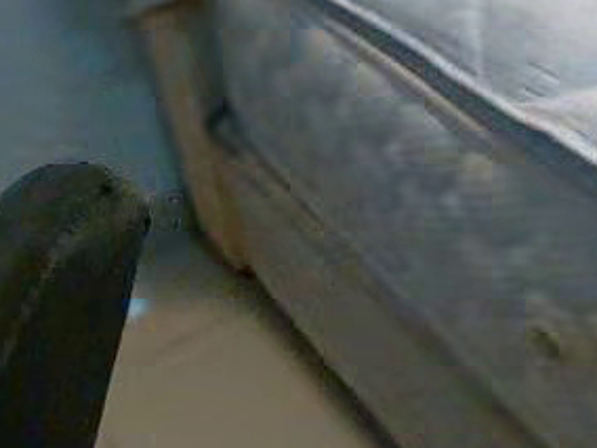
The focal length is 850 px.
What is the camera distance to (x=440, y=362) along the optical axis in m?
0.69

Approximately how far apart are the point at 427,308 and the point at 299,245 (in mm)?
226

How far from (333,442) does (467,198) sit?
1.533 ft

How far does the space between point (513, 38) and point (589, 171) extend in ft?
0.33

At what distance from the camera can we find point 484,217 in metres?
0.54

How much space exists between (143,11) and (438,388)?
0.46 m

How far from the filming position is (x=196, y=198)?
3.631ft

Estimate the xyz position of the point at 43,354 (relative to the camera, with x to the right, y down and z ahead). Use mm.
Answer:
(-21, 11, 76)

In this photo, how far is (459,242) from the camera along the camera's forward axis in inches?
22.79

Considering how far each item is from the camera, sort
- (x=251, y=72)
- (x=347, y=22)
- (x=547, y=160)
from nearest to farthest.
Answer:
(x=547, y=160) → (x=347, y=22) → (x=251, y=72)

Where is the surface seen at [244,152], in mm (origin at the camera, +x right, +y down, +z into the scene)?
(-56, -77, 914)

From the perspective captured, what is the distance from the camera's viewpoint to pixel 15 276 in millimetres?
75

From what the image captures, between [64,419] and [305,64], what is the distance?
2.042 feet

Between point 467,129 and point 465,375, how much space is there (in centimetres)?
22.1

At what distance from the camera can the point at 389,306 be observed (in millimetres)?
733

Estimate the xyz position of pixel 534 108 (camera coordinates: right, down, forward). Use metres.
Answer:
(0.131, -0.064, 0.463)

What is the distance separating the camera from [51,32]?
3.220 ft

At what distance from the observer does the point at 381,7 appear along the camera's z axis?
58.1cm

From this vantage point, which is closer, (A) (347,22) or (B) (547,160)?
(B) (547,160)

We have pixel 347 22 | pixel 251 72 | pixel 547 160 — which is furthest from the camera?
pixel 251 72

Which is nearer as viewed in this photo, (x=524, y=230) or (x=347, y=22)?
(x=524, y=230)

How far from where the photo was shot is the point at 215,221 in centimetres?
108.6
